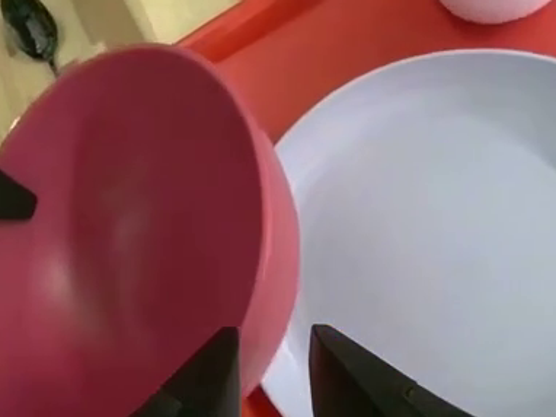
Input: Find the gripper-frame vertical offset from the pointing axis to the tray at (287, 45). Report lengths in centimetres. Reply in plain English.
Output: Target offset 8.6 cm up.
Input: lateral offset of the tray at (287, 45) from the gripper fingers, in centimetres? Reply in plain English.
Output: 3.0 cm right.
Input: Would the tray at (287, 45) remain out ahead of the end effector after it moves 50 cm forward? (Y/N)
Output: N
